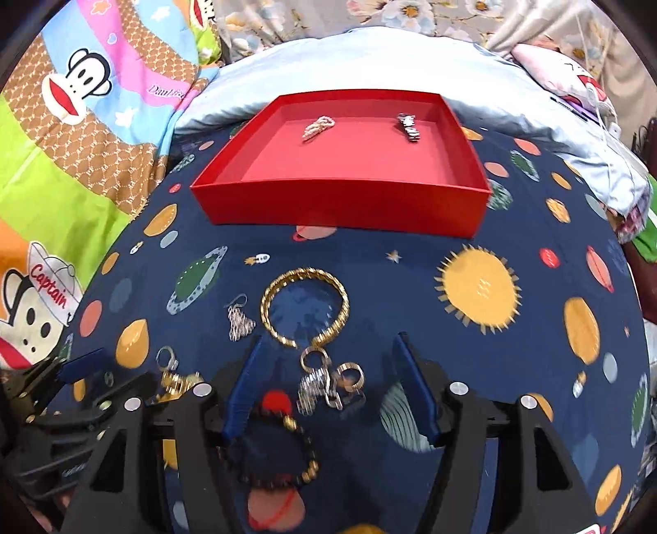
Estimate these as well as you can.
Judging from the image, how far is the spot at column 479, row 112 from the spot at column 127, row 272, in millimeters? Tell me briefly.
roughly 534 millimetres
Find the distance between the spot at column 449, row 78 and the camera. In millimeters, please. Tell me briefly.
355 millimetres.
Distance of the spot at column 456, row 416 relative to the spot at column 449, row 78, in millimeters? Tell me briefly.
Roughly 570 millimetres.
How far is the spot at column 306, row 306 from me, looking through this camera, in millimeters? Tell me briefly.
171 millimetres or so.
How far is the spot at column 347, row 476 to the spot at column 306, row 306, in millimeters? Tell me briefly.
Best guess: 113 millimetres.
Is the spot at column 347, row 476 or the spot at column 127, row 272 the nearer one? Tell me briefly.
The spot at column 347, row 476, I think.
